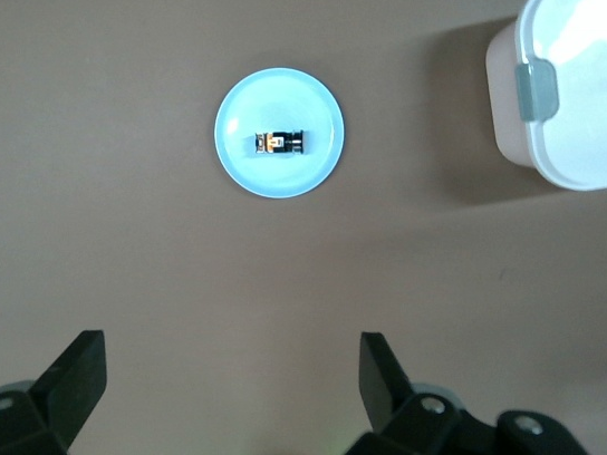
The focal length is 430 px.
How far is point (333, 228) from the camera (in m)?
0.65
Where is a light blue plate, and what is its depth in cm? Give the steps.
Location: (275, 98)
Edges: (279, 68), (279, 197)
Size in pixels = 197 - 68 = 129 px
True size: about 18.7 cm
Depth = focal length * true size / size in pixels = 430 * 18.7 / 129 = 62.3 cm
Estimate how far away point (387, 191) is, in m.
0.64
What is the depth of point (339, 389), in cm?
68.0
